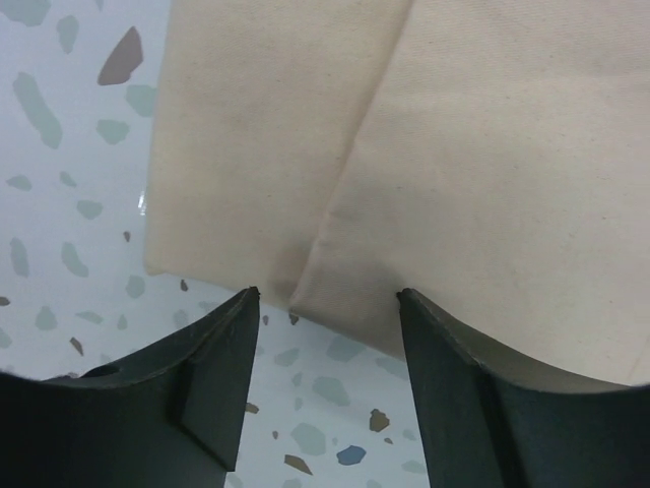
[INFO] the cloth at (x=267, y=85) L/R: left
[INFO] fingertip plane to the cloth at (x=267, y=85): 5.8 cm
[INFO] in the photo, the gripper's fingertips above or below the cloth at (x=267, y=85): below
